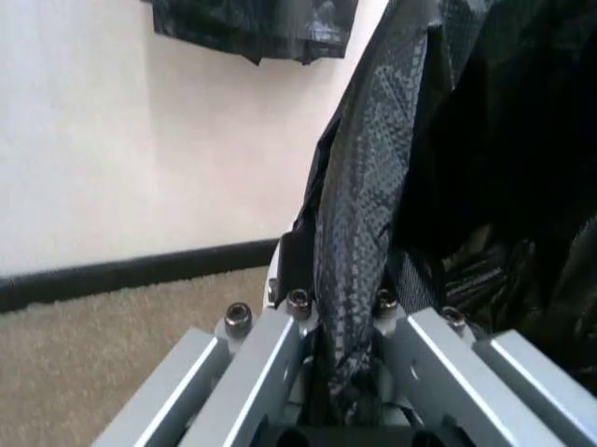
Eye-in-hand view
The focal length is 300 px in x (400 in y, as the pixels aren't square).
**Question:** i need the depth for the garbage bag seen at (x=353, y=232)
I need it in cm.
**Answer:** 8.6

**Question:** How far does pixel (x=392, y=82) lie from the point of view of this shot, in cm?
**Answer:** 9.0

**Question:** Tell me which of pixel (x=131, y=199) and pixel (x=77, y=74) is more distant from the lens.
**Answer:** pixel (x=131, y=199)

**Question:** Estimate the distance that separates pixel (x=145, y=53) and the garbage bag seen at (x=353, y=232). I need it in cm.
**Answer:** 37.7

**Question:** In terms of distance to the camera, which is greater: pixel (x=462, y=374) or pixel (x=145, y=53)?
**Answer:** pixel (x=145, y=53)

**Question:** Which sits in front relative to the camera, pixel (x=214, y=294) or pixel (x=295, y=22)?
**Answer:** pixel (x=295, y=22)

